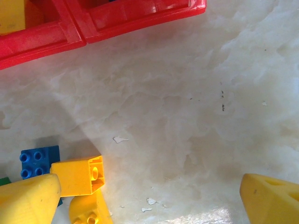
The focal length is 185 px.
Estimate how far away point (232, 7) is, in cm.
19.5
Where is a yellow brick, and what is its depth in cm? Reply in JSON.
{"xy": [77, 176], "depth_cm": 16.9}
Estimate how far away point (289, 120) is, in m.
0.177
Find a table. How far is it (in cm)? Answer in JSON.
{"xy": [187, 117], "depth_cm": 19.1}
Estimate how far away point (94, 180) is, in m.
0.185
